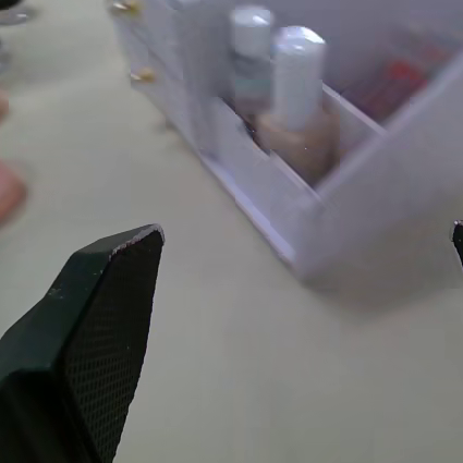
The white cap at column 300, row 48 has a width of 0.023m.
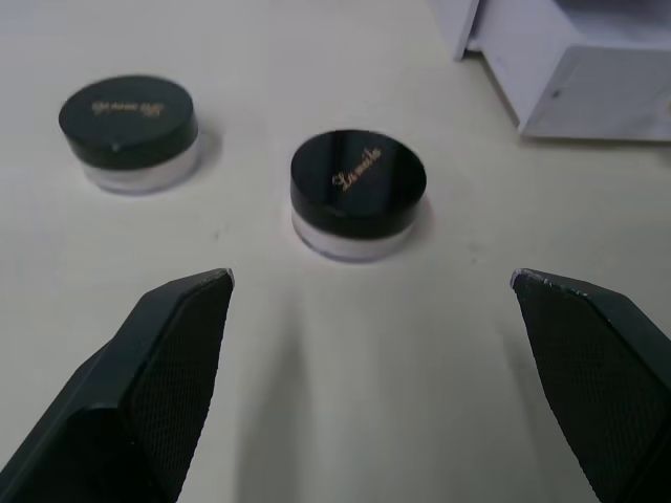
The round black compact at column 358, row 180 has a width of 0.050m.
